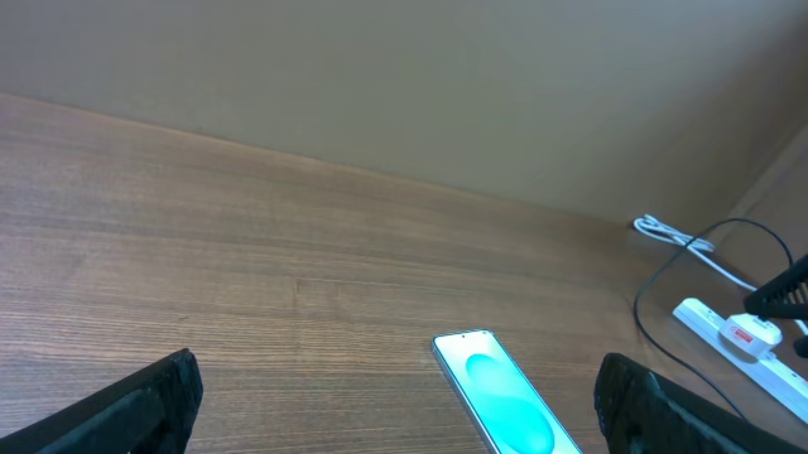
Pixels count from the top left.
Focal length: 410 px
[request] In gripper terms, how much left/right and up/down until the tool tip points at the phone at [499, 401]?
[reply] Right: 7.6 cm, down: 19.4 cm.
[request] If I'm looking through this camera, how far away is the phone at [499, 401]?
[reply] 32.4 cm.
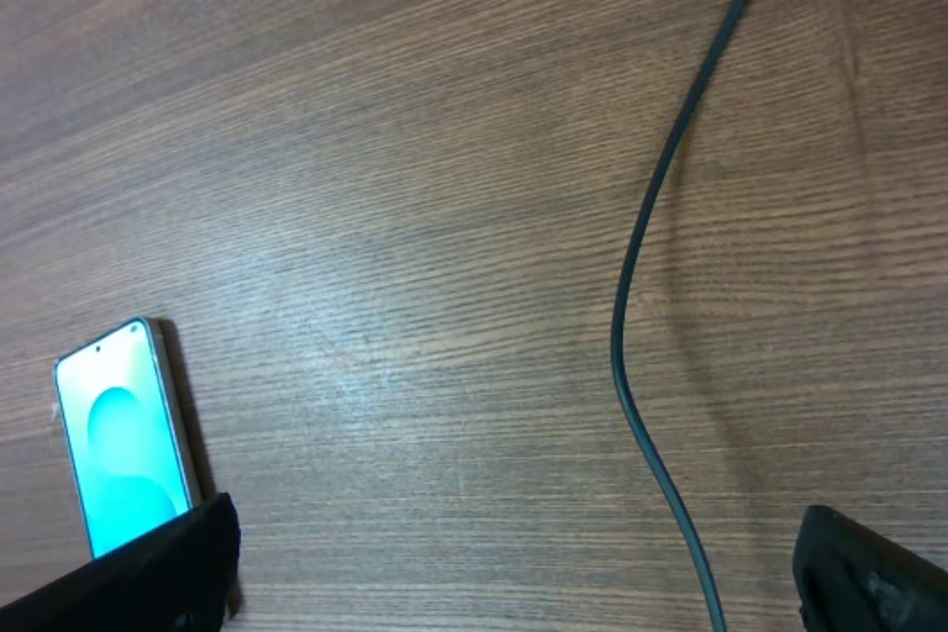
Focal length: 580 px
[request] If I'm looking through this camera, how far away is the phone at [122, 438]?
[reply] 26.4 cm.
